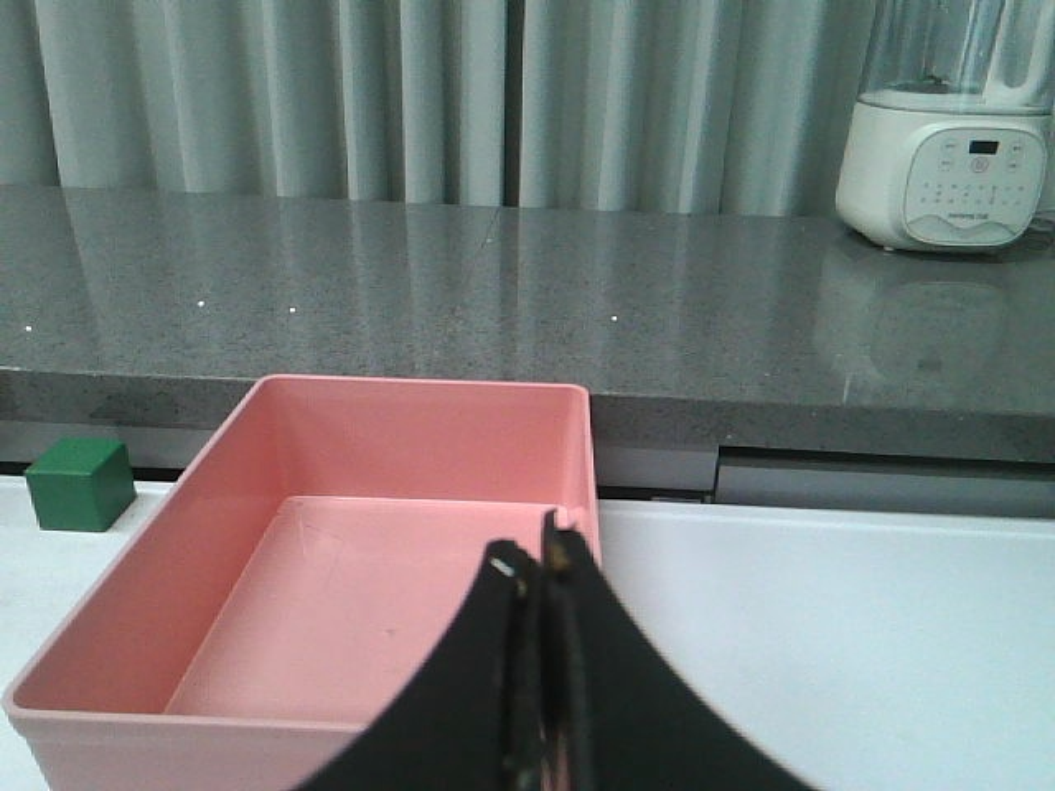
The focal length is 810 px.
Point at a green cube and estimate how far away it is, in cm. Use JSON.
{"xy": [81, 482], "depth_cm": 57.0}
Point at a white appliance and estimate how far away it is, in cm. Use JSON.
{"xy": [955, 139], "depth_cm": 90.2}
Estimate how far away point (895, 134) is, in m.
0.945
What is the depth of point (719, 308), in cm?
79.2
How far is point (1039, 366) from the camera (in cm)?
68.1
